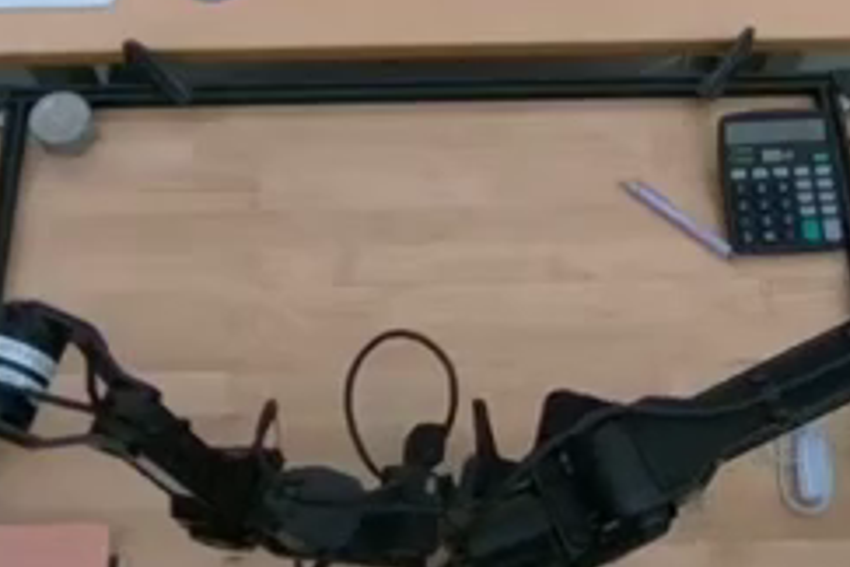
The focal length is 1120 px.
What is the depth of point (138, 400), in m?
0.749
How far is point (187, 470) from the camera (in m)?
0.816
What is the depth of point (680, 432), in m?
0.653
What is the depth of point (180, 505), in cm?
87.3
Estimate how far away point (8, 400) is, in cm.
69.8
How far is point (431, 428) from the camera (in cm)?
94.6
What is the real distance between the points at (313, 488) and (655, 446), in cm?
29.1
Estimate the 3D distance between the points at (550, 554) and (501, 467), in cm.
10.9
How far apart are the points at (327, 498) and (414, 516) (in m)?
0.073
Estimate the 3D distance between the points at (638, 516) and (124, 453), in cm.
33.6
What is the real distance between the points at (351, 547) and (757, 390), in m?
0.384
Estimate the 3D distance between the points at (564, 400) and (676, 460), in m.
0.203
